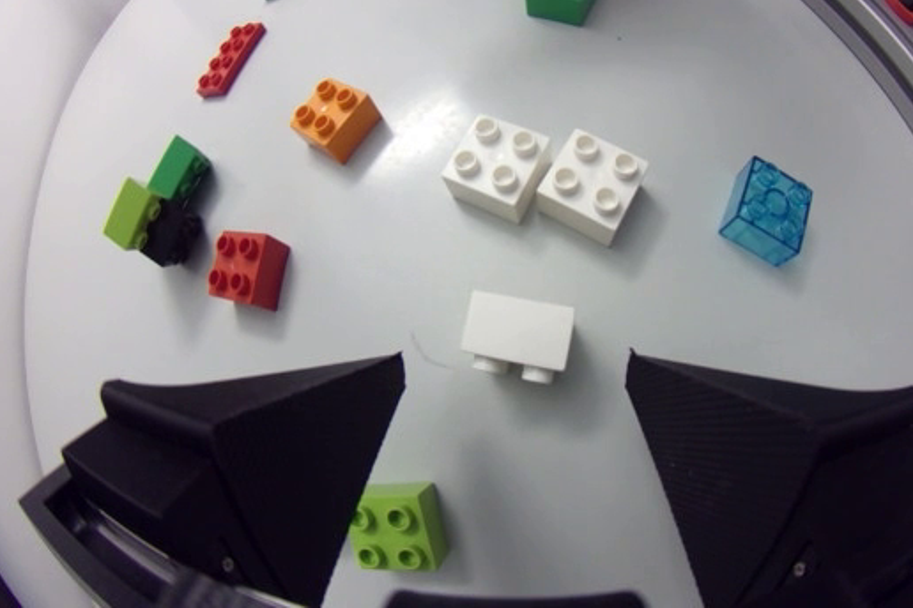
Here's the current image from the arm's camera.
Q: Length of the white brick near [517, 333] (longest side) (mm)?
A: About 32 mm, I think.
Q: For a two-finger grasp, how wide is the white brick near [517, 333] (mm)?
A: I'd estimate 19 mm.
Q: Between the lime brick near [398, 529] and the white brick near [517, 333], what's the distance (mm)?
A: Around 80 mm.
